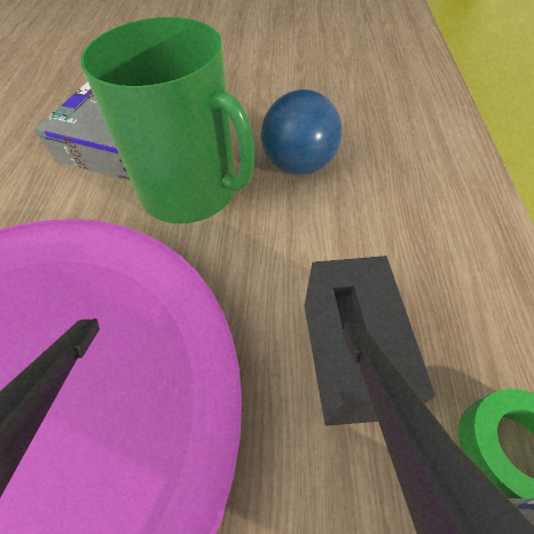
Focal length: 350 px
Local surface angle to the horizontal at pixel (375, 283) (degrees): 0
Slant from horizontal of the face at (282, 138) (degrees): 64
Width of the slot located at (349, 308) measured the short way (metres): 0.01
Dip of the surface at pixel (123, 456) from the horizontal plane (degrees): 0
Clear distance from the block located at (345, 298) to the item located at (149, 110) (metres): 0.09
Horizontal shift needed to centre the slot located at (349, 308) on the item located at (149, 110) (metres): 0.19
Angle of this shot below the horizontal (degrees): 57
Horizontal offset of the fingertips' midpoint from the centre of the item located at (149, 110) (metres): 0.18
